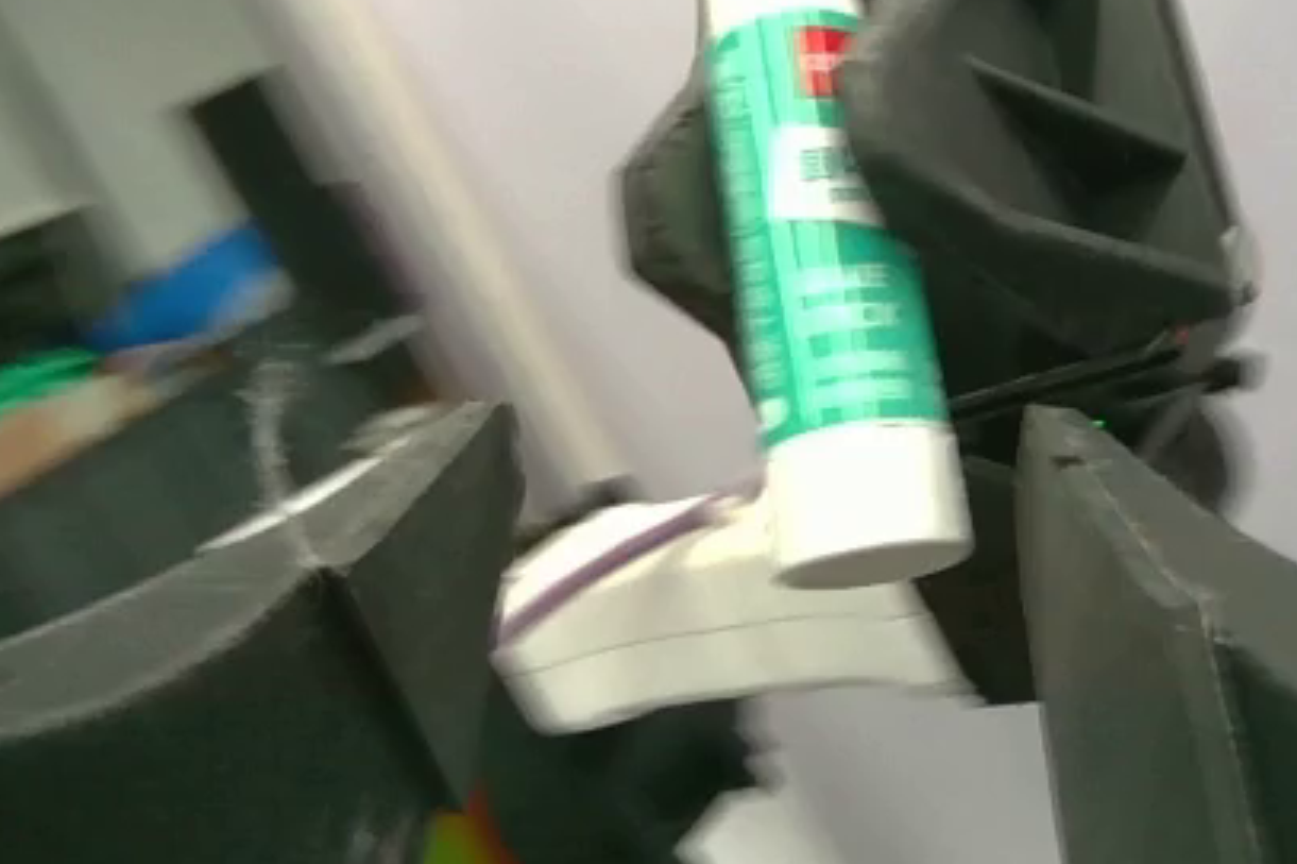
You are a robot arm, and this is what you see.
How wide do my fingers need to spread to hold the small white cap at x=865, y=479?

1.9 cm

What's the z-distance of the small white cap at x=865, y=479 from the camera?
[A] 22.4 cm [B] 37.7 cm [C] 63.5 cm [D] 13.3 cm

D

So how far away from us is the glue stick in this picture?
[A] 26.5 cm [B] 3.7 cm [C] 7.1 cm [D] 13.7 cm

D

